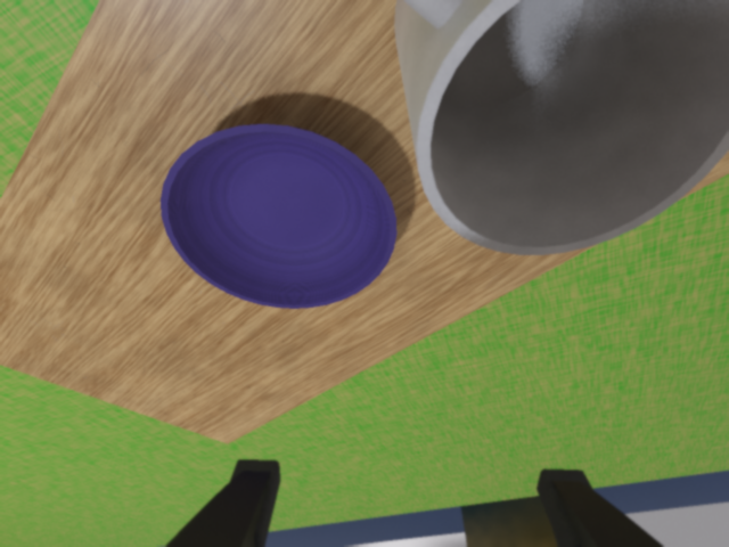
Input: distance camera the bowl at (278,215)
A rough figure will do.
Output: The bowl at (278,215) sits about 215 millimetres away.
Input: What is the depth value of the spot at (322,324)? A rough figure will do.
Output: 284 millimetres.
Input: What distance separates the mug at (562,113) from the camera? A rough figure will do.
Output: The depth is 149 millimetres.
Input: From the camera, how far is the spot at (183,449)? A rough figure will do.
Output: Roughly 426 millimetres from the viewpoint.
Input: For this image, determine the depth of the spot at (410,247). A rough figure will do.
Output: 236 millimetres or so.
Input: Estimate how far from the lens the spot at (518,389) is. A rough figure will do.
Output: Approximately 345 millimetres.
